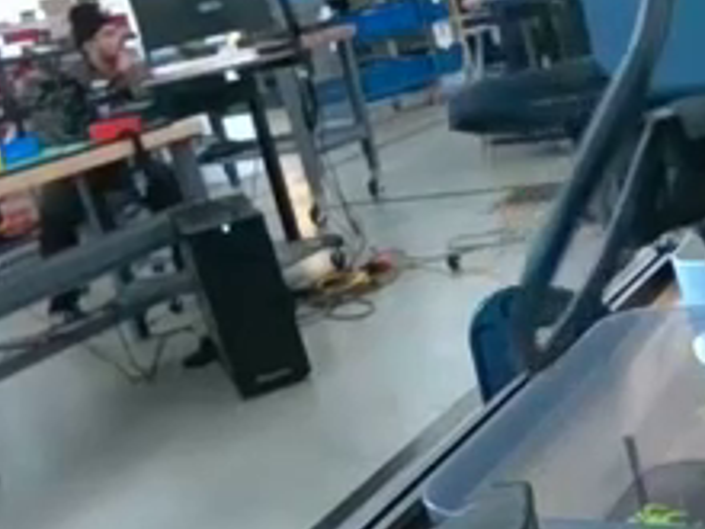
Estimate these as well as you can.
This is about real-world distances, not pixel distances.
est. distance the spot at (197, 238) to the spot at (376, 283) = 114 cm
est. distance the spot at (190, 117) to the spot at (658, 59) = 363 cm
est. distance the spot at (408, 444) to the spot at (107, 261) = 121 cm
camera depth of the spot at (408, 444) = 284 cm
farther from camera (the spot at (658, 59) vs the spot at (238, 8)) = the spot at (238, 8)
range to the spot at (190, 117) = 382 cm
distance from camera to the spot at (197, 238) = 354 cm
